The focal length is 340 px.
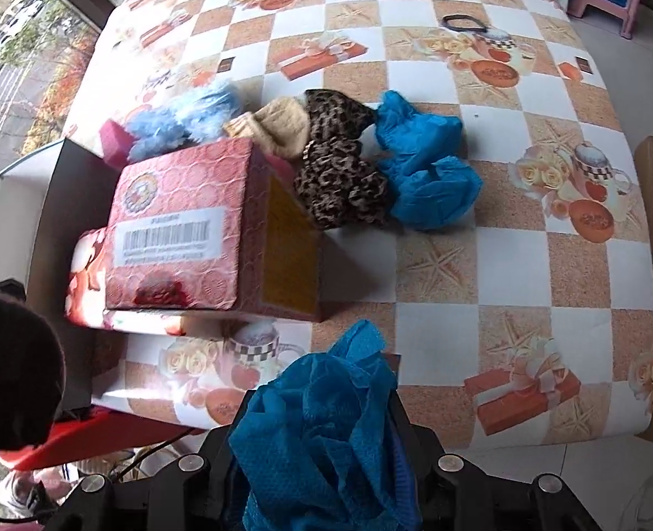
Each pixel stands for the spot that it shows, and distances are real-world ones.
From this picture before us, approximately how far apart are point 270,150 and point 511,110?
23.2 centimetres

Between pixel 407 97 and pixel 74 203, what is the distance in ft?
1.151

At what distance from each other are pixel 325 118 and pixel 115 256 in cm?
18.6

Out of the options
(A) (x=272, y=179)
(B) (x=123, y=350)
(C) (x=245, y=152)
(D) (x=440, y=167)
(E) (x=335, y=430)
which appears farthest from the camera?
(B) (x=123, y=350)

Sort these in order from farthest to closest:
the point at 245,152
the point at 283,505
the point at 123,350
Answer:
the point at 123,350 > the point at 245,152 > the point at 283,505

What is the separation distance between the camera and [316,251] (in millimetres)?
258

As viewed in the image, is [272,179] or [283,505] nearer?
[283,505]

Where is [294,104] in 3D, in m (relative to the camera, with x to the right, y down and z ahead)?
(-0.028, -0.149, 0.285)

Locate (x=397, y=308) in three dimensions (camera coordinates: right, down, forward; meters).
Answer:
(0.055, 0.033, 0.257)

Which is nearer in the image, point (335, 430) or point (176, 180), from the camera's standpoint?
point (335, 430)

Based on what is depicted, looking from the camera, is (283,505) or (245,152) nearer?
(283,505)

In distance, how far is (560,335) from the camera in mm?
223

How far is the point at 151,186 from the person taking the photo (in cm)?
14.4

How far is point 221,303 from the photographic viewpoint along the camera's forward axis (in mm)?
124

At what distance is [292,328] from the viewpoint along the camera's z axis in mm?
270

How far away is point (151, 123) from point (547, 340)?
0.422 meters

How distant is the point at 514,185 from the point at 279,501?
0.951 ft

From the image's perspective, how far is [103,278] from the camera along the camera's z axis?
24.3cm

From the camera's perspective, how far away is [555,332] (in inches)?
8.86

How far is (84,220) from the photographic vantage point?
297mm

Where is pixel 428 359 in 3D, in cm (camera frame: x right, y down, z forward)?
(7.8, 7.0, 24.2)

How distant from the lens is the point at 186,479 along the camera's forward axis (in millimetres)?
64

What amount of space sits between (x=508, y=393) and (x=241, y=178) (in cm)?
23.7
